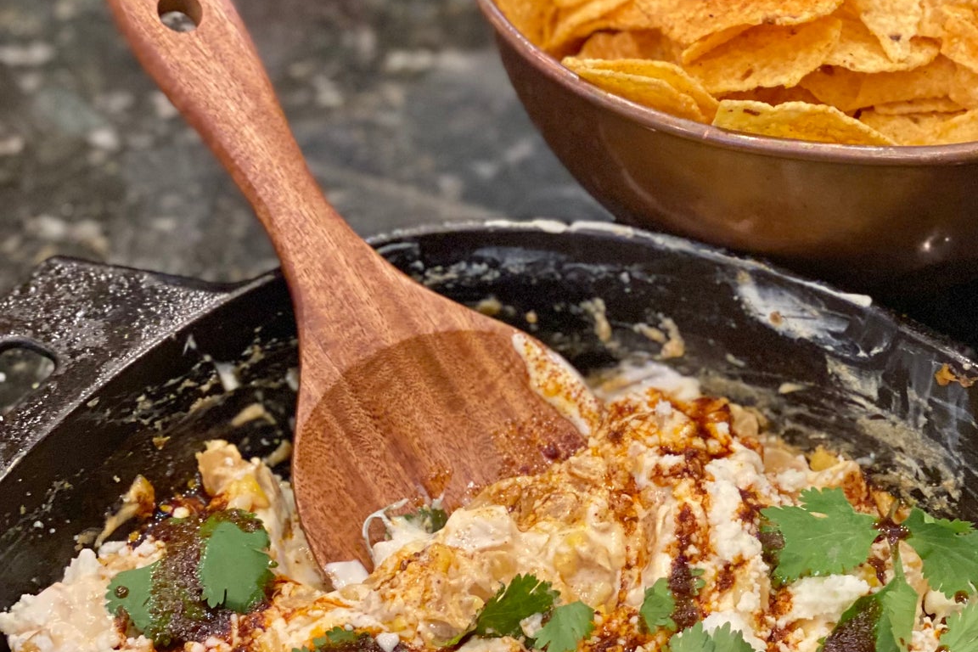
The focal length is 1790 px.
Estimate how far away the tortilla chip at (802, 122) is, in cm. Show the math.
Edges: (712, 121), (887, 139)
Physical span ≈ 4.9 cm
Apparent span = √((887 - 712)² + (139 - 121)²) = 176 px
Distance = focal length · physical span / apparent span = 1790 · 4.9 / 176 = 49.8 cm
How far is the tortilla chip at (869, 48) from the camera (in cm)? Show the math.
Edges: (841, 21), (937, 54)
Physical span ≈ 3.0 cm
Apparent span = √((937 - 841)² + (54 - 21)²) = 102 px
Distance = focal length · physical span / apparent span = 1790 · 3.0 / 102 = 52.6 cm
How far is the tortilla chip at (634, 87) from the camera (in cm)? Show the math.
Edges: (563, 59), (718, 107)
Physical span ≈ 4.5 cm
Apparent span = √((718 - 563)² + (107 - 59)²) = 162 px
Distance = focal length · physical span / apparent span = 1790 · 4.5 / 162 = 49.7 cm
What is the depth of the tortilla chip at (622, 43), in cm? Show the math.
Edges: (581, 43), (682, 49)
Physical span ≈ 3.1 cm
Apparent span = √((682 - 581)² + (49 - 43)²) = 101 px
Distance = focal length · physical span / apparent span = 1790 · 3.1 / 101 = 54.9 cm
